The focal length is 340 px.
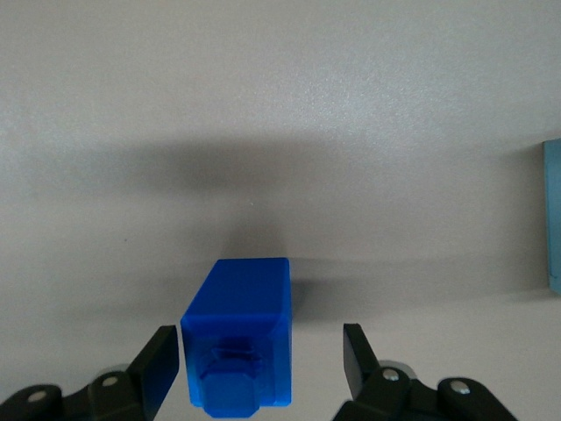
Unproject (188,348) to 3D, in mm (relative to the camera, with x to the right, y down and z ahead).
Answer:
(-40, 58, 142)

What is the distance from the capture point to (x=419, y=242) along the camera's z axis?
20.0 cm

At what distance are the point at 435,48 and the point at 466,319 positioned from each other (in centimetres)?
16.1

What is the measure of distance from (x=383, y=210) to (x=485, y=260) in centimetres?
6.9

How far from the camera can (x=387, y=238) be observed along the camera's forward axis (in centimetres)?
20.0

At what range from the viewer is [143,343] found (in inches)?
8.66

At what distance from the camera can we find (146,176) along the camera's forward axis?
7.81 inches

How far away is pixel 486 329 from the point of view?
0.209m

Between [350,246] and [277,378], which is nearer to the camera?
[277,378]

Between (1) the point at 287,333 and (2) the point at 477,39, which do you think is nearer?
(1) the point at 287,333

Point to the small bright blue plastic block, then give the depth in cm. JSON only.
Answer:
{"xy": [238, 331], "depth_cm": 13.9}

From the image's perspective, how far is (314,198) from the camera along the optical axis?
19.7cm

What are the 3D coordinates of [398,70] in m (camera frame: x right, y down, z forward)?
(0.062, -0.076, 0.182)

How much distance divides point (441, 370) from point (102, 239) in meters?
0.230

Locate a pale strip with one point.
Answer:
[553,214]

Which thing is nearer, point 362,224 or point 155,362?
point 155,362

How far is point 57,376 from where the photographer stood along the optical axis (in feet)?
0.744

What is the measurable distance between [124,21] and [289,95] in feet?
0.320

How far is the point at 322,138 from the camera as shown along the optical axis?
0.624 ft
